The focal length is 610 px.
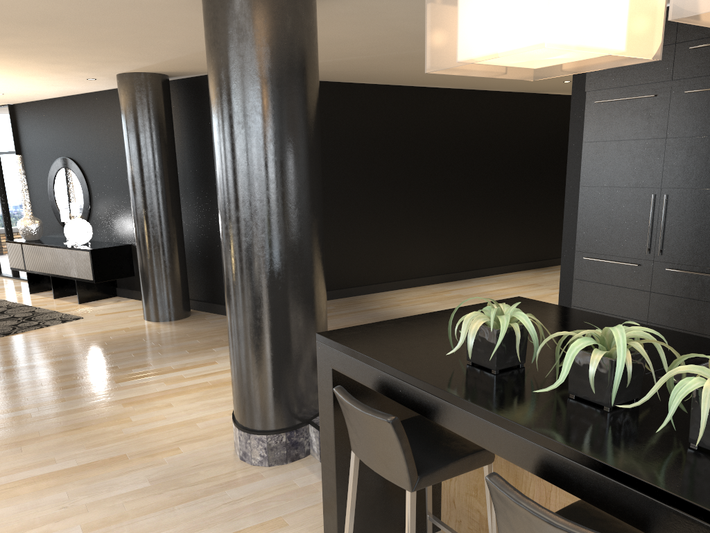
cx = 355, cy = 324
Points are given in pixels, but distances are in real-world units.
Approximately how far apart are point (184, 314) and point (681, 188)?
5.35 metres

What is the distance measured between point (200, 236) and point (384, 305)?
2.42m

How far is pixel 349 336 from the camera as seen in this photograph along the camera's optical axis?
8.10ft

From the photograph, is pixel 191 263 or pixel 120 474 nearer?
pixel 120 474

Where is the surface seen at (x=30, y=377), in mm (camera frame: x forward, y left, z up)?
(5346, 2837, -460)

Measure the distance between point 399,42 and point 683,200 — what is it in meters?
2.64

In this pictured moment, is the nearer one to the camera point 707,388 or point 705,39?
point 707,388

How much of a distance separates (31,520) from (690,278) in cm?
440

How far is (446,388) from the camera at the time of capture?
73.8 inches

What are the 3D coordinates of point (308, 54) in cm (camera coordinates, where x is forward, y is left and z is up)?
(337, 25, 149)

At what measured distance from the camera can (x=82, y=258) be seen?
7938 mm

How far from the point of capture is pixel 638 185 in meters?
4.54

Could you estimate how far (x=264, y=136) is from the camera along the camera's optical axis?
3.22 metres

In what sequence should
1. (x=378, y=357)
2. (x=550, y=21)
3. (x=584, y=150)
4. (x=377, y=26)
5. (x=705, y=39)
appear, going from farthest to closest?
1. (x=584, y=150)
2. (x=377, y=26)
3. (x=705, y=39)
4. (x=378, y=357)
5. (x=550, y=21)

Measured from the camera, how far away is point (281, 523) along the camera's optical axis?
10.1 ft

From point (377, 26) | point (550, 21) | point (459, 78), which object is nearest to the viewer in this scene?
point (550, 21)

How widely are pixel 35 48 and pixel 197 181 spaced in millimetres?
2325

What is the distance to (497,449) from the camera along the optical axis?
66.6 inches

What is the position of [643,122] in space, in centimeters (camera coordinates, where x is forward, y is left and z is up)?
(443, -209, 147)

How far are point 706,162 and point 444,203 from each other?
4.92 metres

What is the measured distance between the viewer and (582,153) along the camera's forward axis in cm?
493

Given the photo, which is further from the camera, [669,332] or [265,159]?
[265,159]

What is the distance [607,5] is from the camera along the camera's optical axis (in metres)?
1.81
